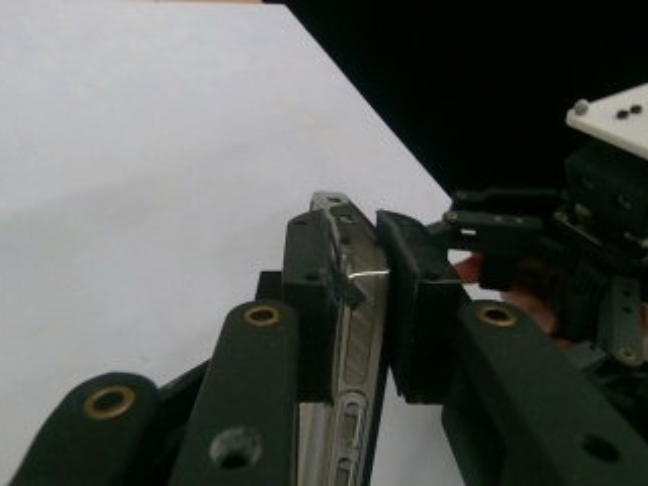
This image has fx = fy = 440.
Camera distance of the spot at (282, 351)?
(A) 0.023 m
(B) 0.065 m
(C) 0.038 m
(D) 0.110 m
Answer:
B
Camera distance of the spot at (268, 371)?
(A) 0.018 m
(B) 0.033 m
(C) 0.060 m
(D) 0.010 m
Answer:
C
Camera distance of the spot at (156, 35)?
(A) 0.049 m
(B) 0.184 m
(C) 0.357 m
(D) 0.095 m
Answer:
C
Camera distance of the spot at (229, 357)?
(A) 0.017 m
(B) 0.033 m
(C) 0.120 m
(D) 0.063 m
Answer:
D
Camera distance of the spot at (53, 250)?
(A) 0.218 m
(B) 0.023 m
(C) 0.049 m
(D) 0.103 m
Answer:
A
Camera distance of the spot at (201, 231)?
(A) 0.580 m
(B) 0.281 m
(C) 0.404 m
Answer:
B
